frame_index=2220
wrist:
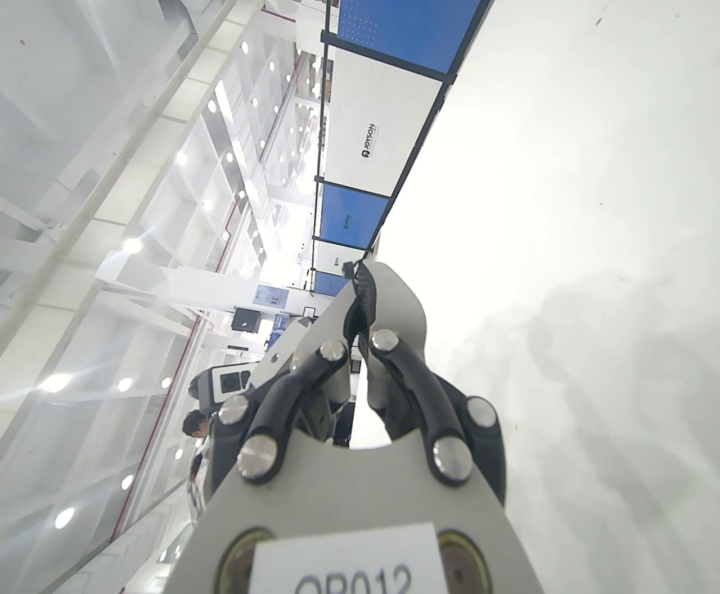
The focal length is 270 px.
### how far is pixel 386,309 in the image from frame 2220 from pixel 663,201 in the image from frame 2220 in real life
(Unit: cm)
~12.0 cm

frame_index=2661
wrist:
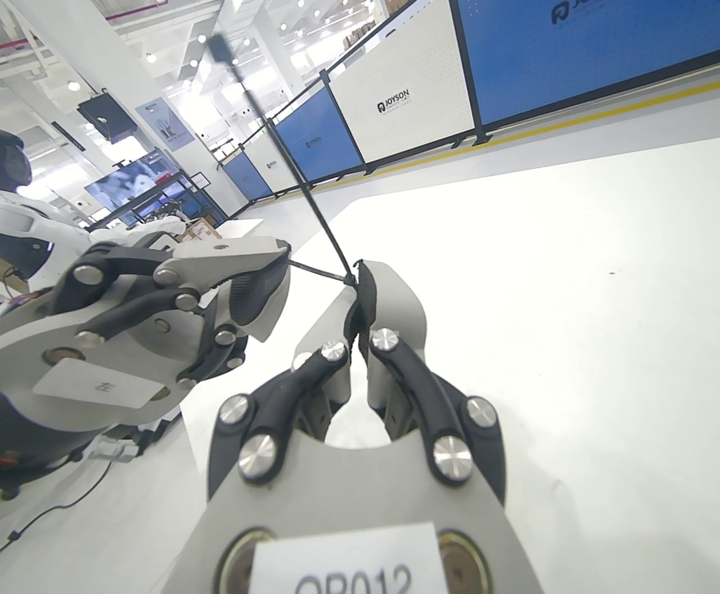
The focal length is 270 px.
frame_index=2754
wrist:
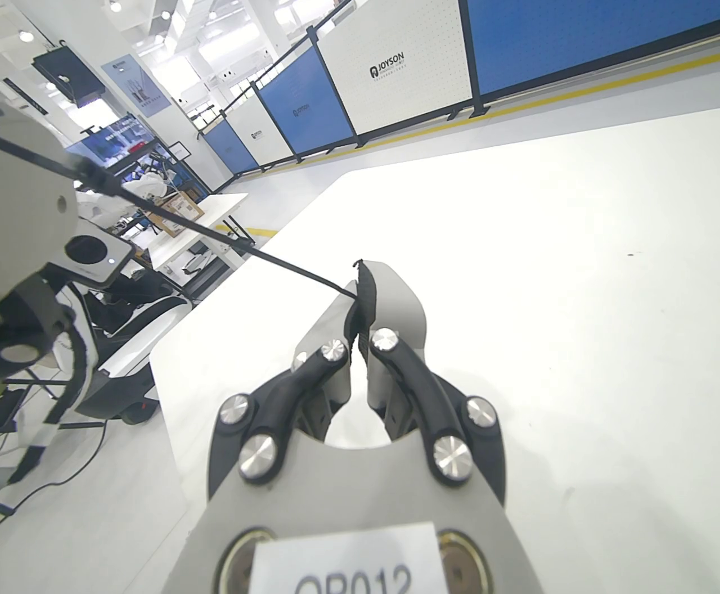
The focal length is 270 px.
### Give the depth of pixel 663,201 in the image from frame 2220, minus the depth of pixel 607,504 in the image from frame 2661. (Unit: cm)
-3.2 cm

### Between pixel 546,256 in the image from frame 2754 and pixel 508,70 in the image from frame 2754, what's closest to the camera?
pixel 546,256 in the image from frame 2754

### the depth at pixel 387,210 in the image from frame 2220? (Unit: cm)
~338.5 cm

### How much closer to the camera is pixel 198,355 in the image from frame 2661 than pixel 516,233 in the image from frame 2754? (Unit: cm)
11.6 cm

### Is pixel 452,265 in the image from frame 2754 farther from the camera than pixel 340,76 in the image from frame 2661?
no

